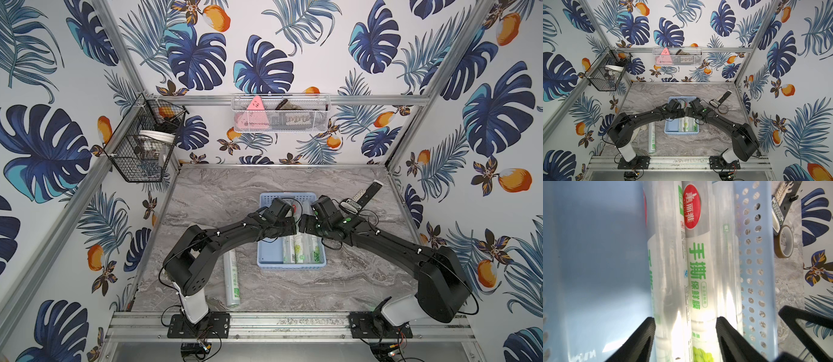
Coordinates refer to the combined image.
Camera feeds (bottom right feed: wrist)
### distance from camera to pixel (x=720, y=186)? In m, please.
About 0.134 m from the camera.

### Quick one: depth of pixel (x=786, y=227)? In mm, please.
274 mm, roughly.

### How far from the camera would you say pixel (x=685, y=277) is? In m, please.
Maybe 0.113 m.

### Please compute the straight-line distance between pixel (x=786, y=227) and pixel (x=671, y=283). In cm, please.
I'd say 35.3 cm.

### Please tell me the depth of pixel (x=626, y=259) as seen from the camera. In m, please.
Maybe 0.127 m.

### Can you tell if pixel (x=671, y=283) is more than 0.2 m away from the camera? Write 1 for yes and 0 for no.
0

